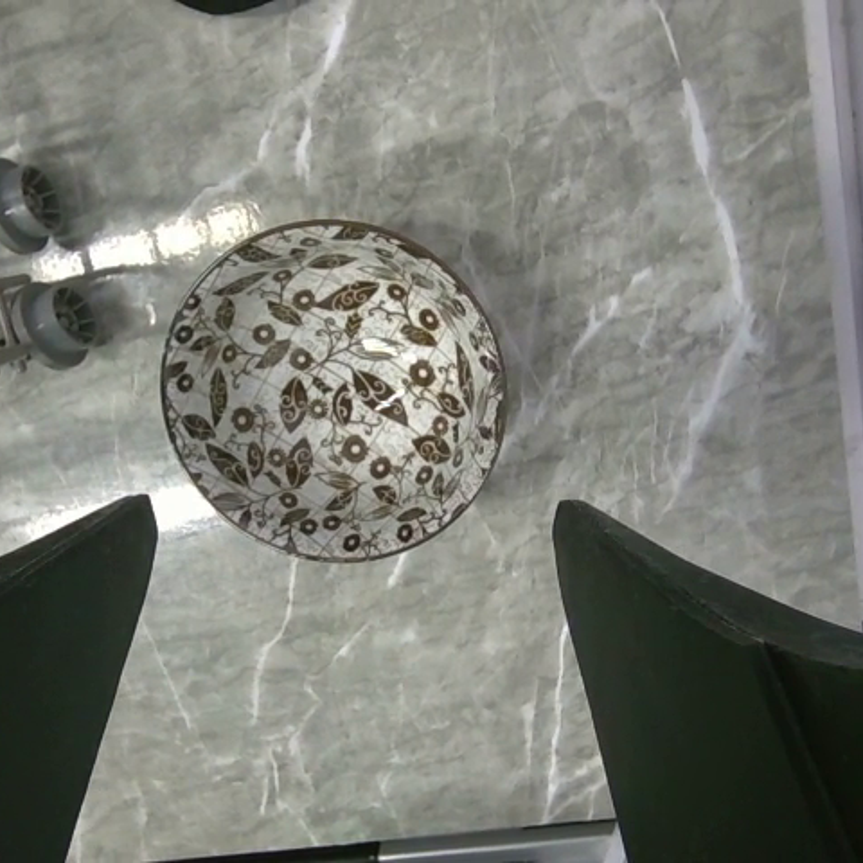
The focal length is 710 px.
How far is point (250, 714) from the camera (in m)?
0.345
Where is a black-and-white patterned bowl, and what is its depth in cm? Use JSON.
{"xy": [335, 378], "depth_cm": 28.4}
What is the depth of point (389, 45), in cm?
25.8
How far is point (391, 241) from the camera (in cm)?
22.1
